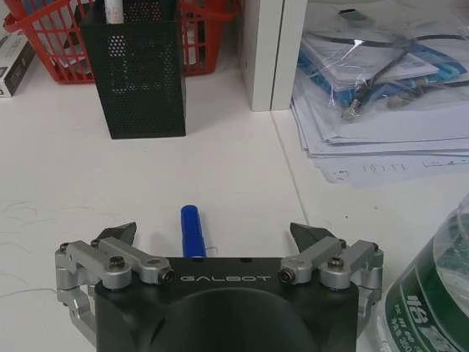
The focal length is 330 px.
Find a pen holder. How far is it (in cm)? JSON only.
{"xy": [136, 59], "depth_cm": 25.5}
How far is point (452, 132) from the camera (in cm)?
28.3
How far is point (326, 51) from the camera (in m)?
0.317
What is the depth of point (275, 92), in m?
0.317
